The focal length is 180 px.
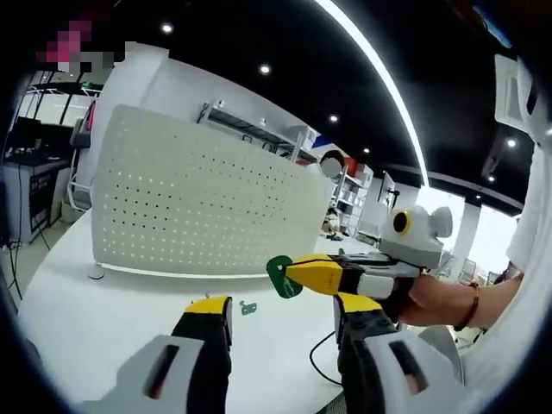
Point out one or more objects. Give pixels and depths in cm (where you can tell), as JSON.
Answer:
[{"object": "white table", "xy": [104, 318]}, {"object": "white pegboard mounting plate", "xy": [208, 211], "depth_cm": 41.2}, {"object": "green hook", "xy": [280, 277], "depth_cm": 16.0}]

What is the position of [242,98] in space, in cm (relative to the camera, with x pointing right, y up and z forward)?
(-64.3, 191.8, 263.7)

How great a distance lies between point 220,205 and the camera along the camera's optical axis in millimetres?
426

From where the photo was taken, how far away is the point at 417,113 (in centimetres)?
212.6

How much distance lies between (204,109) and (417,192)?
5.951 m

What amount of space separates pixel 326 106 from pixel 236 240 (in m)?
3.554

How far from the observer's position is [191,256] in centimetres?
41.3

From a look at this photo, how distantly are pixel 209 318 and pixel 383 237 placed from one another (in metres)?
0.206

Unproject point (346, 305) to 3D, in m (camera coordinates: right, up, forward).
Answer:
(0.036, -0.051, 0.085)

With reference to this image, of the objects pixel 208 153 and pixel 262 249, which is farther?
pixel 262 249

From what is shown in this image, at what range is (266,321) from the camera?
1.184 ft

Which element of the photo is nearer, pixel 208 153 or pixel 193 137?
pixel 193 137

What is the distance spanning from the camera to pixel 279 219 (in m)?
0.550

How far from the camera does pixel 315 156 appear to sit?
3176mm

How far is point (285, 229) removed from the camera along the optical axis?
57.5 centimetres

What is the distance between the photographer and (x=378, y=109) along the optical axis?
259.4 centimetres

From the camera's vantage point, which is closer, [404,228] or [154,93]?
[404,228]

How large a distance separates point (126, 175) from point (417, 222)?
48.8 cm
